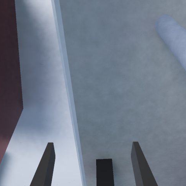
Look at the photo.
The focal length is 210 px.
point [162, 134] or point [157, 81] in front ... point [157, 81]
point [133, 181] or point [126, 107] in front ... point [126, 107]
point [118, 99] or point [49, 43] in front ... point [49, 43]
